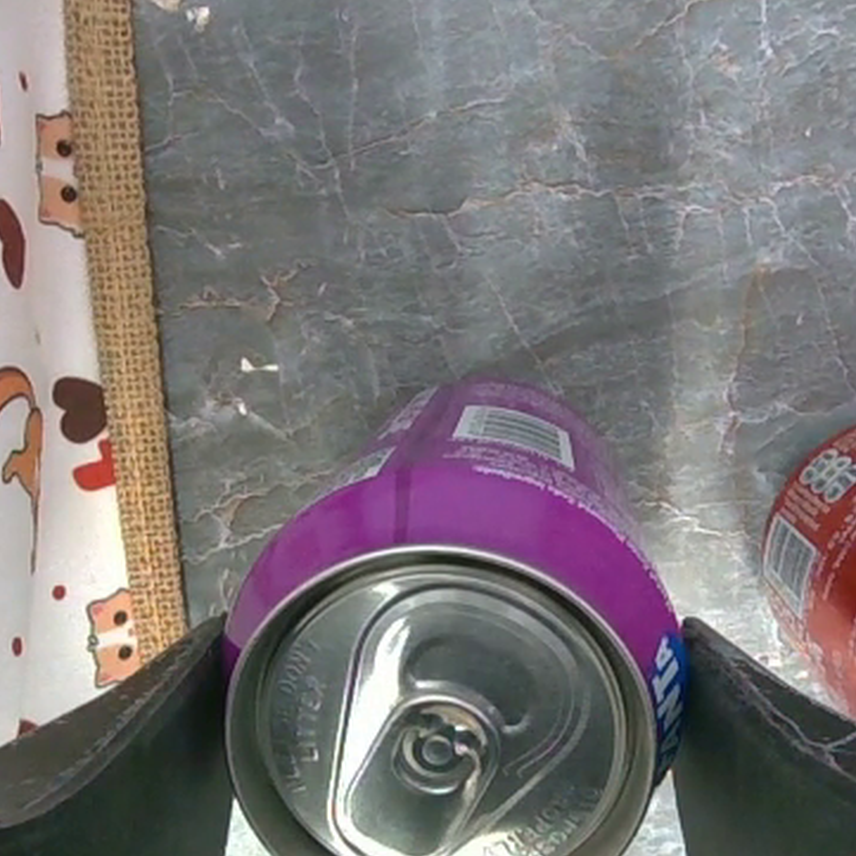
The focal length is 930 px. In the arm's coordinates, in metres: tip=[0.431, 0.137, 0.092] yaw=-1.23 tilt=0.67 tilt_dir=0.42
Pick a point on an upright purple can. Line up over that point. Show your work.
Upright purple can: pixel (444, 686)
Going straight down, the gripper lands at: (455, 650)
Gap right in the picture ≈ 0.001 m
Gap up in the picture ≈ 0.008 m, after correcting for the viewing angle (in raw pixels, the point is below the landing spot)
Picture right, in the arm's axes = (cos(yaw), sin(yaw)) = (cos(-1.23), sin(-1.23)) = (0.334, -0.942)
Picture up, in the arm's axes = (-sin(yaw), cos(yaw)) = (0.942, 0.334)
Move = gap right × picture right + gap up × picture up = 0.001 × (0.334, -0.942) + 0.008 × (0.942, 0.334) = (0.008, 0.002) m
Target = tip + move = (0.431, 0.137) + (0.008, 0.002) = (0.439, 0.139) m
Distance to move = √(0.008² + 0.002²) = 0.008 m
Lined up to begin with (within 0.02 m)? 0.008 < 0.02, so yes
